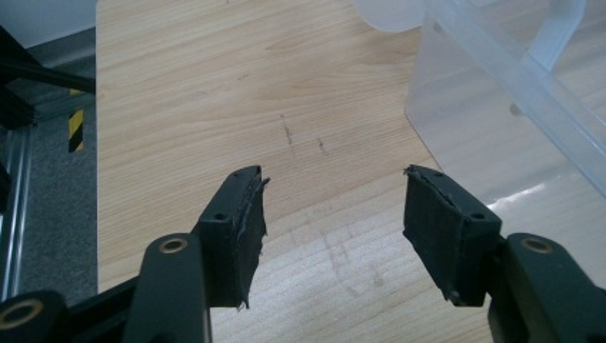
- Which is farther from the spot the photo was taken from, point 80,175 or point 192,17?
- point 80,175
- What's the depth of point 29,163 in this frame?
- ~1030 mm
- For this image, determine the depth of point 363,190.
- ~209 mm
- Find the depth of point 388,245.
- ~190 mm
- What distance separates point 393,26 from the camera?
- ~250 mm
